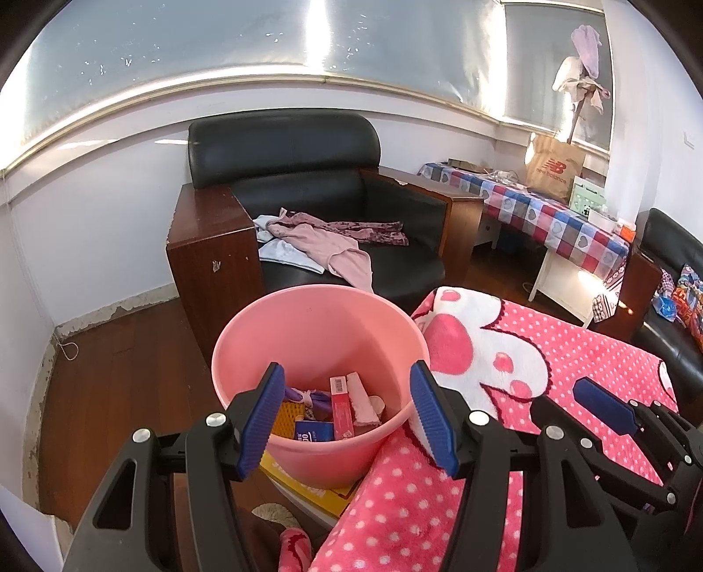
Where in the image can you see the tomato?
Not in the image
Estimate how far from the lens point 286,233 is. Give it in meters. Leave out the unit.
0.787
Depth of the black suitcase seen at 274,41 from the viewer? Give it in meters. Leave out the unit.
Not in this picture
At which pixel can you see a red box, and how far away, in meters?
341,407, 0.342 m
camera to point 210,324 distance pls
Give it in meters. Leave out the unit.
0.528
